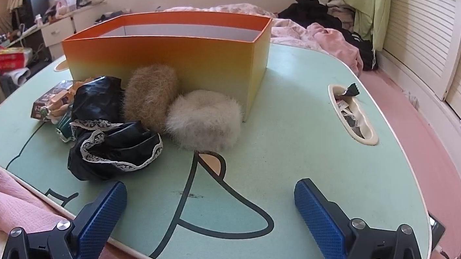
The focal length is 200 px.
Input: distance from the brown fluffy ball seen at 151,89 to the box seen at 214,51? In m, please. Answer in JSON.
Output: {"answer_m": 0.053}
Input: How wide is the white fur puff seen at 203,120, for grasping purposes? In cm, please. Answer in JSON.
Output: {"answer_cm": 5.2}
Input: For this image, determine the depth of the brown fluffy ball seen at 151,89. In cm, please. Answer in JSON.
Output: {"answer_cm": 14.2}
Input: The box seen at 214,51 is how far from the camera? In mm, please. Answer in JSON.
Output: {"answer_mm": 137}
